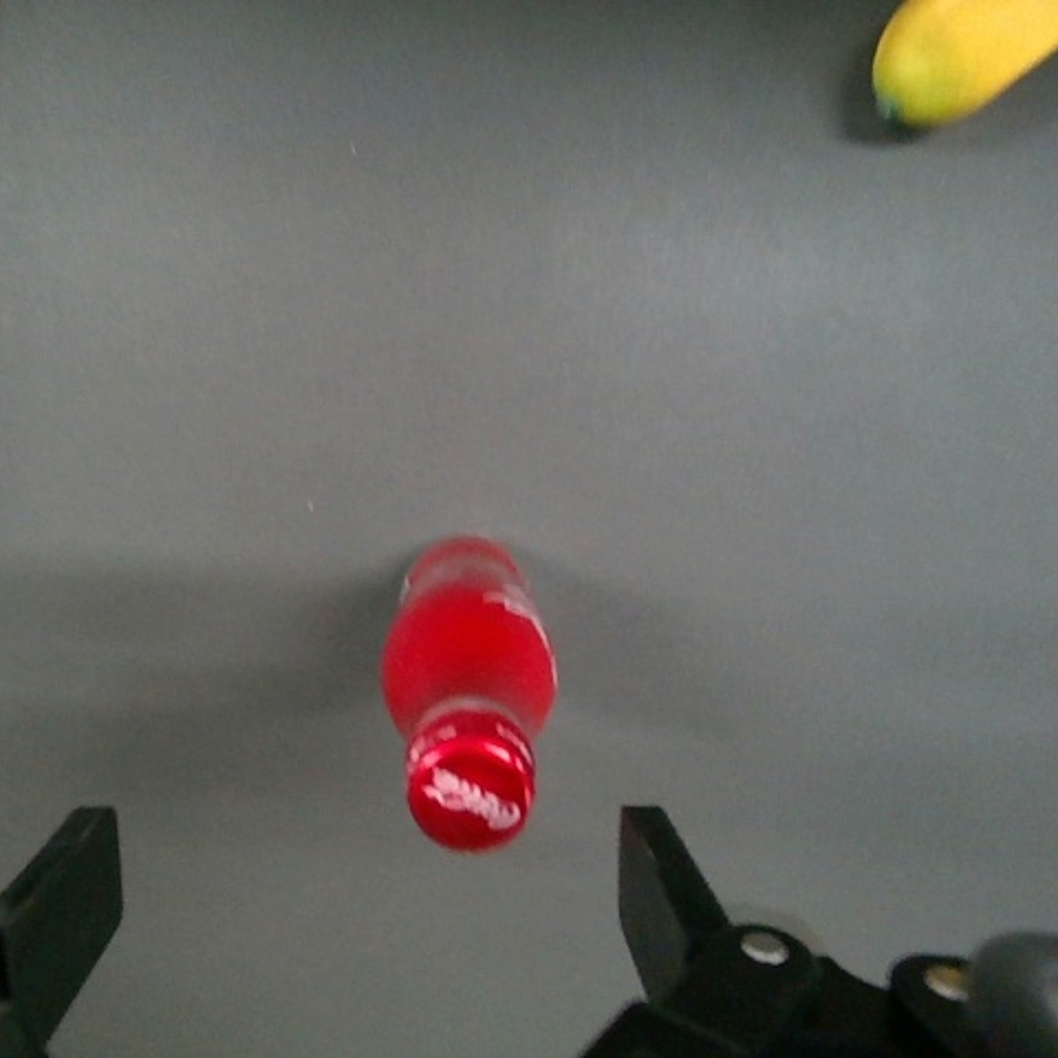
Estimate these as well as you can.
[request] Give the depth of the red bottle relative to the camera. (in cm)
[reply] Estimated at 21.6cm.
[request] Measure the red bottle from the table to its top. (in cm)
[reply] It stands 19.0cm high.
